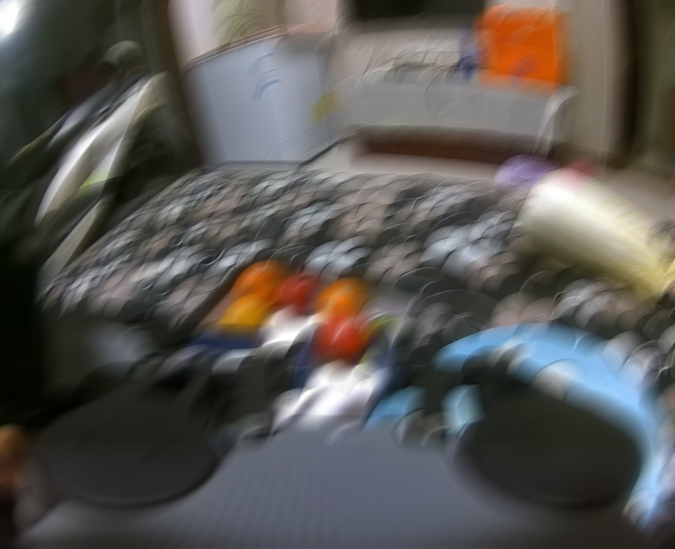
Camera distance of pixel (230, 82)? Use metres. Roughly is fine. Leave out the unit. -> 1.7
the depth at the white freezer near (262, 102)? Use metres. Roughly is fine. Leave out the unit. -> 1.7
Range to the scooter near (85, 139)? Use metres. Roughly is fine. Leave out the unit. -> 0.8
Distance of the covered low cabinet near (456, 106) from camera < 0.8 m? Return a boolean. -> False
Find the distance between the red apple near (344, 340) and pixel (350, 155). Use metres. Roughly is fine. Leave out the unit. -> 2.0
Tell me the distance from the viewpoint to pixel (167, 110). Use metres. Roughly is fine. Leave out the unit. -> 1.9
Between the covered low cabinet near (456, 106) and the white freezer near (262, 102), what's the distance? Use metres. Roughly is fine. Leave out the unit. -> 1.1
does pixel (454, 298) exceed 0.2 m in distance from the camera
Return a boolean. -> True
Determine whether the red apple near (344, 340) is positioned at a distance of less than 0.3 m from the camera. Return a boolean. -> True
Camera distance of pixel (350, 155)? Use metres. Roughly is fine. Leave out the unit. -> 2.0
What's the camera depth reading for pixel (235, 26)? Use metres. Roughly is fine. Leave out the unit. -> 1.8
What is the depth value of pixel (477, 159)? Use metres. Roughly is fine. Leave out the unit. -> 1.5
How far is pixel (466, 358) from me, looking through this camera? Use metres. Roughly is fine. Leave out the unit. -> 0.2
